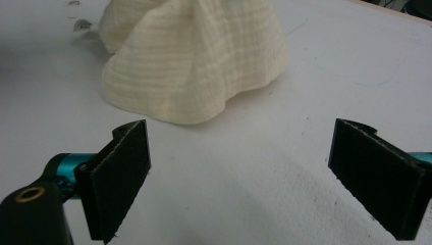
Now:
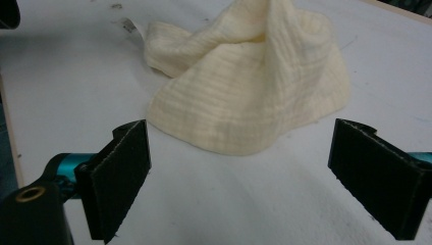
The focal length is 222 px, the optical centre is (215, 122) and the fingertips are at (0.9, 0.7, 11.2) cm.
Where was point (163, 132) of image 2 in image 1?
[124, 110]
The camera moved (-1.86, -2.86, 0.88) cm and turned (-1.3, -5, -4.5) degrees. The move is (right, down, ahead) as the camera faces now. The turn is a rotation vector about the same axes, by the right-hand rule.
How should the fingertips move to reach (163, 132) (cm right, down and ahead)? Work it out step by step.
In image 1: (124, 110)
Lens distortion: small
Without the rotation = (124, 110) rotated by (1.3, 5, 4.5) degrees = (147, 99)
Parallax in y = 99 - 132 = -33 px
Pixels from centre = 99 - 122 = -23 px
Depth = (focal length · move down - pixels from centre · move ahead) / parallax = (222 · (-2.86) - (-23) · 0.88) / (-33) = (-634.92 - (-20.24)) / (-33) = -614.68 / (-33) = 18.6 cm
Right of the camera = (x - centre x) · depth / focal length = (163 - 215) · 18.6 / 222 = -4.4 cm
Down from the camera = (y - centre y) · depth / focal length = (132 - 122) · 18.6 / 222 = 0.8 cm
Offset = (right, down, depth) - fingertips = (-4.4, 0.8, 18.6) - (0.9, 0.7, 11.2) = (-5.3, 0.1, 7.4) cm
Would the fingertips close on that exact spot? no
